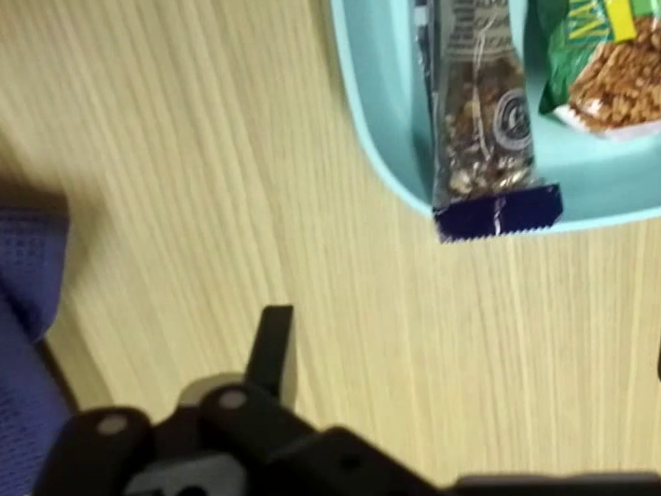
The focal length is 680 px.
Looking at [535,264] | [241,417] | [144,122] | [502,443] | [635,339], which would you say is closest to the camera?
[241,417]

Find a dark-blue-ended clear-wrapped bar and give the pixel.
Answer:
[479,109]

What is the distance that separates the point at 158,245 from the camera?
290 millimetres

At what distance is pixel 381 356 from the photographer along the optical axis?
1.076 feet

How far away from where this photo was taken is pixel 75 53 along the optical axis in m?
0.249

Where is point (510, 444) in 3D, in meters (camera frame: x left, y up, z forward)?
(-0.097, -0.106, 0.363)

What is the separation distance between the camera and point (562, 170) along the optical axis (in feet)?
0.911

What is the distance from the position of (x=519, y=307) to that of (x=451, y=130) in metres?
0.118

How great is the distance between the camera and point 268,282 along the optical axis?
11.91 inches

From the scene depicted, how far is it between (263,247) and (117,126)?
0.076 m

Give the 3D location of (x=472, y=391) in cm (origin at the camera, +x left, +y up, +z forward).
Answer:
(-7.2, -7.3, 34.3)

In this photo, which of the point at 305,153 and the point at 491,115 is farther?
the point at 305,153

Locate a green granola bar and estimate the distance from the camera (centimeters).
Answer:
(601,8), 22.0 centimeters

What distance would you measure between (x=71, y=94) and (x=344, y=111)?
0.102m

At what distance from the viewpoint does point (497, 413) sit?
35.1cm

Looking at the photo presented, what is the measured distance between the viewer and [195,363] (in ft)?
1.058

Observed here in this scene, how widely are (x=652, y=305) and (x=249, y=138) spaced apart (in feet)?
0.678

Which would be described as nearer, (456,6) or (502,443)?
(456,6)

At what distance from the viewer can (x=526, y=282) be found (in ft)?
1.021

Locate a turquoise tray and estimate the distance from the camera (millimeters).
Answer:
(626,181), 272 millimeters
